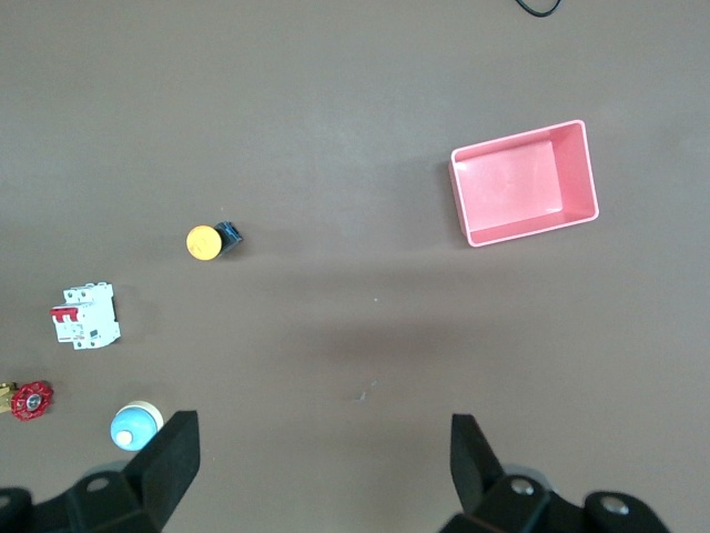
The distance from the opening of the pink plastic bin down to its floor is 61mm.
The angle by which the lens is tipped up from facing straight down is 9°.
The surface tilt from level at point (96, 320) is 89°.
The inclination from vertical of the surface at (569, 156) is 8°.
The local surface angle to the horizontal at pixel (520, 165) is 1°.
